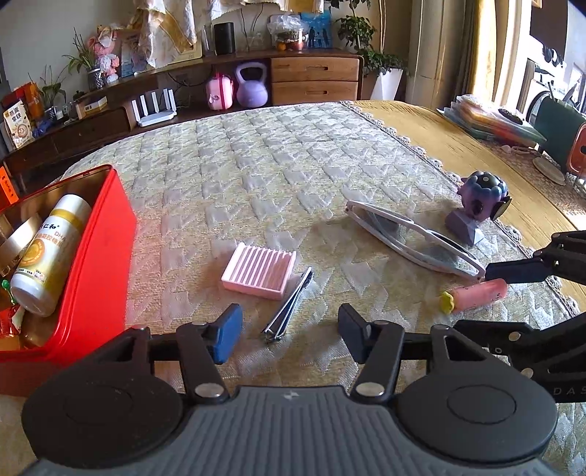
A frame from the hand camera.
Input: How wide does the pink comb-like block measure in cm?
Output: 4.3 cm
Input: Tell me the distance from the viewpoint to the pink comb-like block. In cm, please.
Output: 18.1 cm
